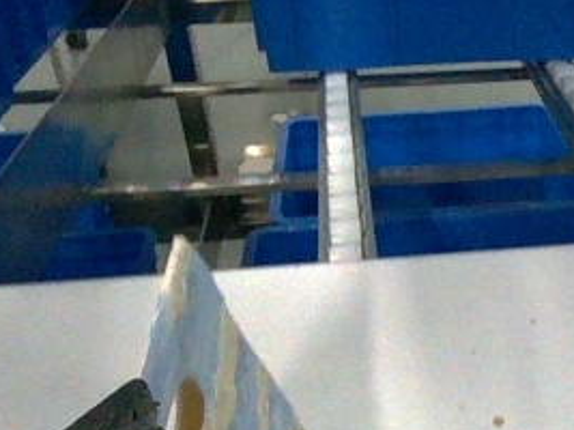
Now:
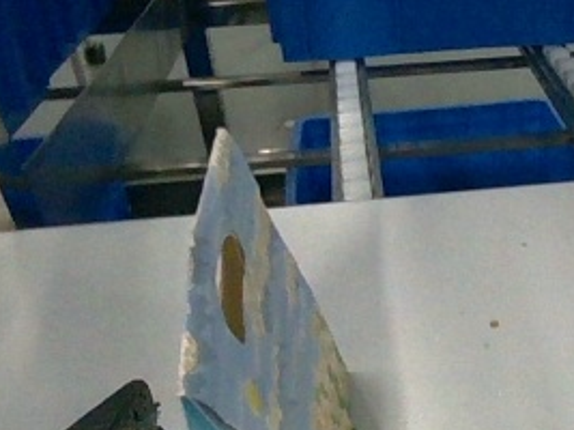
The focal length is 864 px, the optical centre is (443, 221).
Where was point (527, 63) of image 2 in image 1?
[529, 76]
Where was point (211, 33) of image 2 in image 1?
[195, 30]
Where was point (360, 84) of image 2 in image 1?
[350, 99]
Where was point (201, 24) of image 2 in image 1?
[183, 21]
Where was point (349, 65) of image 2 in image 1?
[339, 78]
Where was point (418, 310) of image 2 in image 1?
[411, 400]
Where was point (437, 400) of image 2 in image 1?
out of view
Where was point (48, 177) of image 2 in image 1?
out of view
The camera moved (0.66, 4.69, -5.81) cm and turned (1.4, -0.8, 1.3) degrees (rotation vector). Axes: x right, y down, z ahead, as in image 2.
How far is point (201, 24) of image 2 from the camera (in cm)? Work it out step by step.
In image 1: (183, 21)
Lens distortion: small
Corrected for the turn = (183, 21) rotated by (-1.4, 0.8, -1.3) degrees = (193, 50)
Parallax in y = 50 - 24 = 26 px
Pixels from centre = 50 - 221 = -171 px
Depth = (focal length * move down - pixels from centre * move ahead) / parallax = (864 * 4.69 - (-171) * (-5.81)) / 26 = (4052.16 - 993.51) / 26 = 3058.65 / 26 = 117.6 cm
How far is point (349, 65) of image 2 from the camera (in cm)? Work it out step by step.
In image 1: (339, 78)
Lens distortion: small
Corrected for the turn = (339, 78) rotated by (-1.4, 0.8, -1.3) degrees = (349, 102)
Parallax in y = 102 - 65 = 37 px
Pixels from centre = 102 - 221 = -119 px
Depth = (focal length * move down - pixels from centre * move ahead) / parallax = (864 * 4.69 - (-119) * (-5.81)) / 37 = (4052.16 - 691.39) / 37 = 3360.77 / 37 = 90.8 cm
